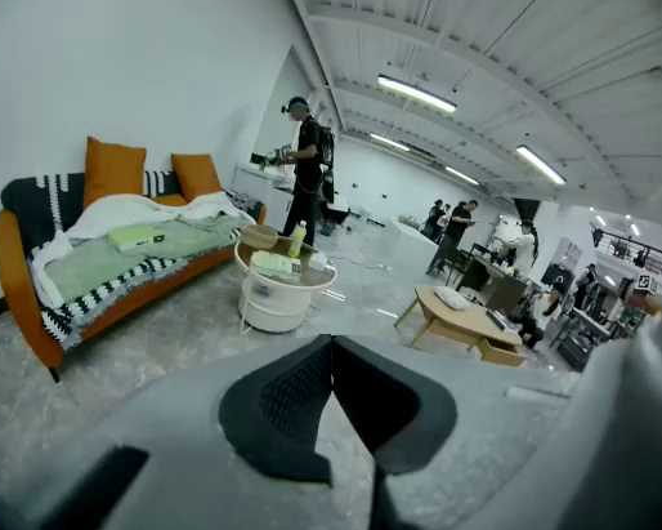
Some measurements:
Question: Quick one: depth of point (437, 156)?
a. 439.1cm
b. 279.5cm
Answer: a. 439.1cm

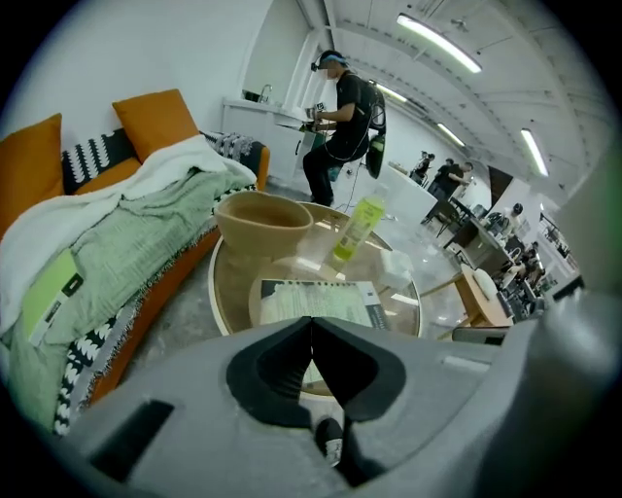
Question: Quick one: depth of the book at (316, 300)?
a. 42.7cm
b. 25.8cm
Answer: b. 25.8cm

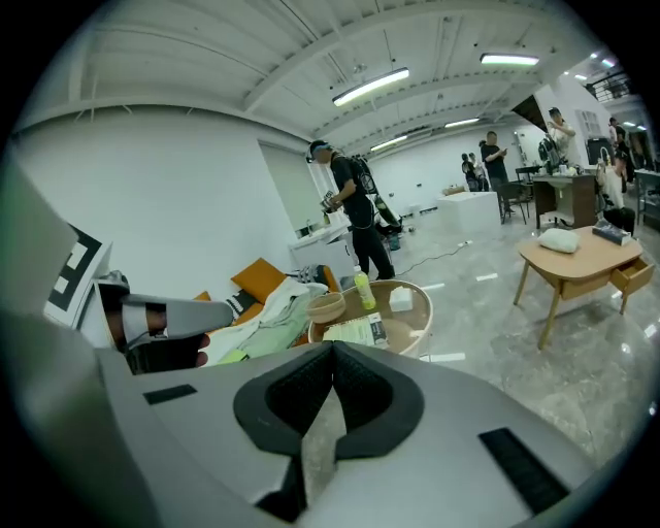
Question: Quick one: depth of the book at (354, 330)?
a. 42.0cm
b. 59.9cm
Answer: b. 59.9cm

